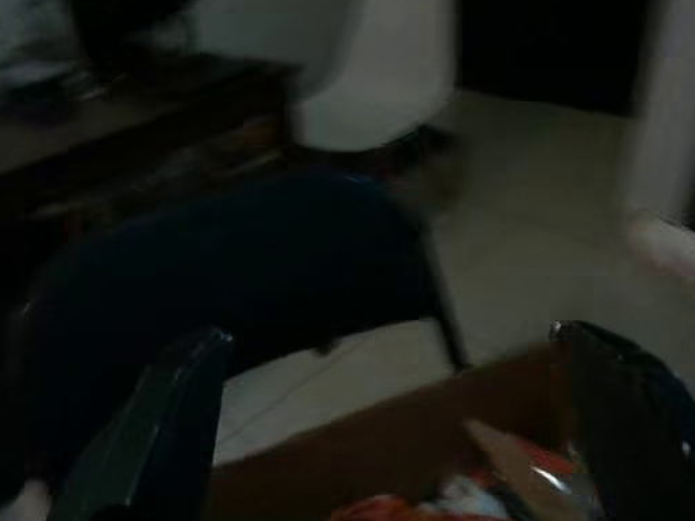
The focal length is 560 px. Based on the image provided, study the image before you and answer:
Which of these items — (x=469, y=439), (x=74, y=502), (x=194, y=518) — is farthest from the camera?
(x=469, y=439)

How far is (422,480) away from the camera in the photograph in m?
0.542

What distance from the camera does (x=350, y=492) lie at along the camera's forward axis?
1.703 feet

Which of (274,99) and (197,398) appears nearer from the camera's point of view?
(197,398)

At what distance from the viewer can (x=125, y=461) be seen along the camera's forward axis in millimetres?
68

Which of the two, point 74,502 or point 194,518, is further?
point 194,518

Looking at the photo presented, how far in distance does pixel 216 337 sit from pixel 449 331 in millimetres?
542

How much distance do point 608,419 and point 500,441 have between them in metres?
0.465

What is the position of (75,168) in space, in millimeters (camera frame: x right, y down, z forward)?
(-395, -133, 805)

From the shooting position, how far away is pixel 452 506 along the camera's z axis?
0.518m

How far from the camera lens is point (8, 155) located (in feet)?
2.633

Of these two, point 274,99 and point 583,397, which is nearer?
point 583,397

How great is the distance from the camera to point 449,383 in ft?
1.710

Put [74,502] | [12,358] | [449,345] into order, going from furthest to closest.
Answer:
[449,345] → [12,358] → [74,502]

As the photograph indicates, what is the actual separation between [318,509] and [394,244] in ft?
0.872

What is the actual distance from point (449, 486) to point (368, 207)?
0.929ft

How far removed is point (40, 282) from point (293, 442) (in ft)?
0.852

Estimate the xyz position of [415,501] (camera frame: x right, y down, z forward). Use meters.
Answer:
(0.065, 0.233, 0.545)

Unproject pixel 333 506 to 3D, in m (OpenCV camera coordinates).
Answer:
(-0.013, 0.227, 0.517)

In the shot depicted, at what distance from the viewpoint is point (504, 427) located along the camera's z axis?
564mm

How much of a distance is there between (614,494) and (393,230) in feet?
1.641

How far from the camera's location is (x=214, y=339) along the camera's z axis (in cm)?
10.0

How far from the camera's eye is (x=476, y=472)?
21.49 inches
